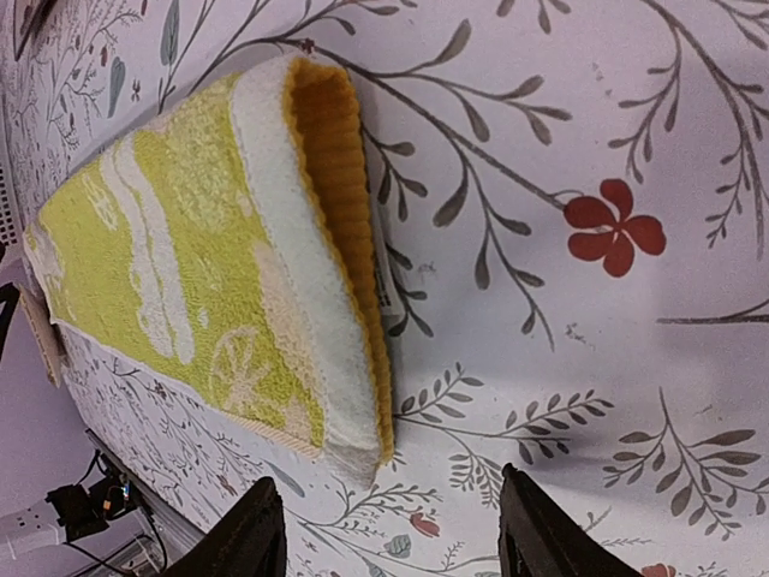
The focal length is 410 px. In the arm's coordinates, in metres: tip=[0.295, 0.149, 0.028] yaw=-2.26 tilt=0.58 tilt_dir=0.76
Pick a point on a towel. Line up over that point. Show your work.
Towel: at (207, 251)
Going straight down, the gripper lands at: (433, 444)
Gap right in the picture ~ -0.075 m
Gap up in the picture ~ 0.051 m
Picture right, in the arm's axes = (cos(yaw), sin(yaw)) = (cos(-2.26), sin(-2.26)) = (-0.636, -0.772)
Picture up, in the arm's axes = (-sin(yaw), cos(yaw)) = (0.772, -0.636)
Move = gap right * picture right + gap up * picture up = -0.075 * (-0.636, -0.772) + 0.051 * (0.772, -0.636) = (0.087, 0.025) m
Target = tip + move = (0.295, 0.149) + (0.087, 0.025) = (0.382, 0.174) m
Distance to move = sqrt(0.087**2 + 0.025**2) = 0.091 m
Lined up to begin with (within 0.02 m)? 0.091 >= 0.02, so no
